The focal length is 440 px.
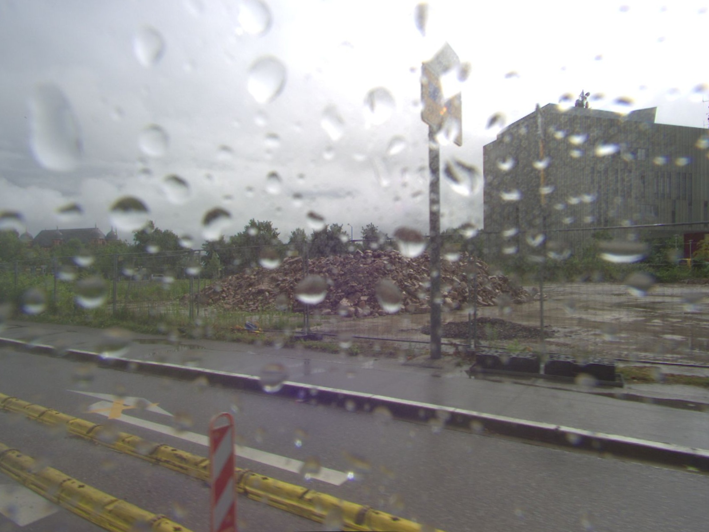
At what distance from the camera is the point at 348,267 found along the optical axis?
55.9ft

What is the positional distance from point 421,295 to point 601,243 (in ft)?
157

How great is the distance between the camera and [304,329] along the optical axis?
912 centimetres

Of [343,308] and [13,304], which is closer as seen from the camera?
[343,308]

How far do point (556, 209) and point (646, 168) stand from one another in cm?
1822

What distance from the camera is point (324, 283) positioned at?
16.7 m

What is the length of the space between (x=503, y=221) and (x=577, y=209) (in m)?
12.7

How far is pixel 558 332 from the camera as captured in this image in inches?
399

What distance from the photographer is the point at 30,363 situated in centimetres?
808

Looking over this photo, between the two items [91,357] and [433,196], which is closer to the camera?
[433,196]

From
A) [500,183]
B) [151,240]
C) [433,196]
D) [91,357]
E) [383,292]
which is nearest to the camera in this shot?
[433,196]

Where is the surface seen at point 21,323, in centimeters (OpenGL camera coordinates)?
(-1065, -177, -1368)

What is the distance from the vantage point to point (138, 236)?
231 feet

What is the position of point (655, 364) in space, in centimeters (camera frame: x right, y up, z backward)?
(464, -146, -678)

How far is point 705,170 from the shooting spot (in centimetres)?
7357

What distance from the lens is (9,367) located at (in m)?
7.65

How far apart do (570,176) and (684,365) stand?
66.6 m

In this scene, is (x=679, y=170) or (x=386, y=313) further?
(x=679, y=170)

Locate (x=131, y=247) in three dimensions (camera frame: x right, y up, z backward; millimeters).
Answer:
(-35801, 2899, -69291)

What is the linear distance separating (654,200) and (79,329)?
267ft

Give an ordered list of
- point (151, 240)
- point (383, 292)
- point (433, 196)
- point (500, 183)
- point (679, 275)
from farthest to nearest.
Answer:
point (500, 183) > point (151, 240) > point (679, 275) > point (383, 292) > point (433, 196)

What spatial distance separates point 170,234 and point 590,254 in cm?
6181

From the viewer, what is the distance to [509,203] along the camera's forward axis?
74.8 metres
